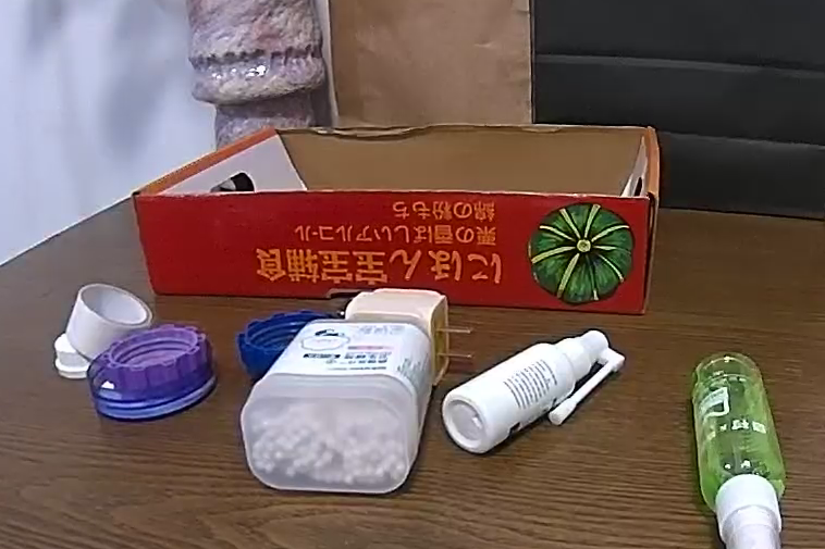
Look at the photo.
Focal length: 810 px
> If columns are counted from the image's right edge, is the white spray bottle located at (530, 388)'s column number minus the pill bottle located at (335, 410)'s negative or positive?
negative
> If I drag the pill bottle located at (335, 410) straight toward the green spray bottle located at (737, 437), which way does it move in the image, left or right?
right
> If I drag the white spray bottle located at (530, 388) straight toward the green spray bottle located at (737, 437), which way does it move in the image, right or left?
right
